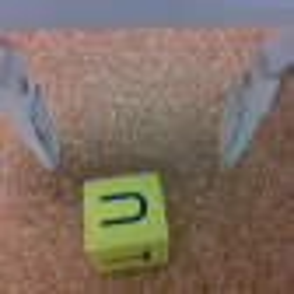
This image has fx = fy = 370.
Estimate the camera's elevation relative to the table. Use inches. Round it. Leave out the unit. 7
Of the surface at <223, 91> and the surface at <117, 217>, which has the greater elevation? surface at <117, 217>
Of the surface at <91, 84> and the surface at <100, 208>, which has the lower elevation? surface at <91, 84>
